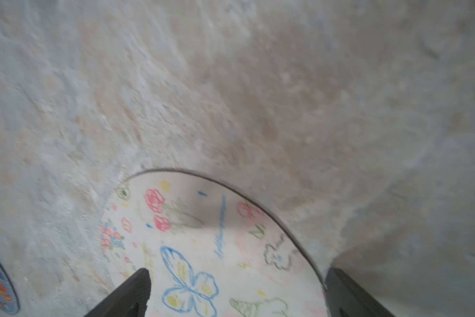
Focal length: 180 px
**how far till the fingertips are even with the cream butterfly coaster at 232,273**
1.6 cm

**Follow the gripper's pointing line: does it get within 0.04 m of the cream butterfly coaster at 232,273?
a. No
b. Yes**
b.

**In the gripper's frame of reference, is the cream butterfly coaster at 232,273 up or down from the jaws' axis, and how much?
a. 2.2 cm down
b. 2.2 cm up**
a.

